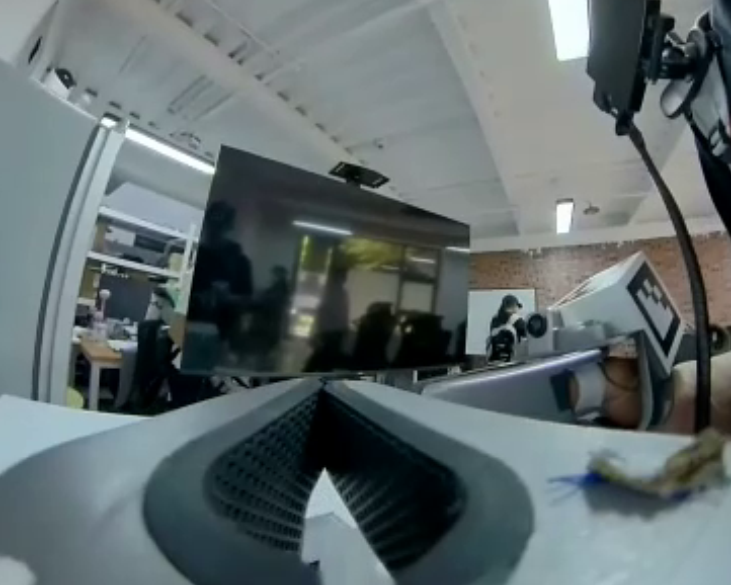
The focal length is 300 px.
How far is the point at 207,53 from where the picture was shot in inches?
60.93

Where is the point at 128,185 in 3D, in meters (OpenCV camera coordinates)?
(-3.193, -1.299, 3.249)

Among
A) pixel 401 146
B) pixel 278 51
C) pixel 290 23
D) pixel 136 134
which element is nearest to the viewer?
pixel 290 23

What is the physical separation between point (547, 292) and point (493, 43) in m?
3.79

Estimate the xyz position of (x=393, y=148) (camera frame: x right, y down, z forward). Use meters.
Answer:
(0.306, -1.481, 2.900)

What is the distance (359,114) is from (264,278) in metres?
2.11

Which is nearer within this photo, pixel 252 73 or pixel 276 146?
pixel 252 73

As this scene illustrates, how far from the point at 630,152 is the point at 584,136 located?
68.5 cm

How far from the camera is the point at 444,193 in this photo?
12.575 feet

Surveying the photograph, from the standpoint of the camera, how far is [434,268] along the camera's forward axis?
134.8 cm

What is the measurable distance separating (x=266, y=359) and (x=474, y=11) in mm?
2071

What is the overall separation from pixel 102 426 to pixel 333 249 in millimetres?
845

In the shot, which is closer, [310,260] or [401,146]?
[310,260]

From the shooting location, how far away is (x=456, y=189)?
12.099ft

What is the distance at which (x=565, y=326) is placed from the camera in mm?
194

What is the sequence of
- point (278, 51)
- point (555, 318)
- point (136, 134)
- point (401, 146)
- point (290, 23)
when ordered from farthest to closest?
point (401, 146), point (136, 134), point (278, 51), point (290, 23), point (555, 318)

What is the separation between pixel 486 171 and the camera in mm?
3138

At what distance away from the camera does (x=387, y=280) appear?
119.6 cm

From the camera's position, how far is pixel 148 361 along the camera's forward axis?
69.36 inches

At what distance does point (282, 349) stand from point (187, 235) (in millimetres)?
2879

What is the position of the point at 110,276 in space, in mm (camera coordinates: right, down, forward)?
(-2116, -39, 2096)

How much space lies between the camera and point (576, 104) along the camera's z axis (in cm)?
186.5

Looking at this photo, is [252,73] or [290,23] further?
[252,73]
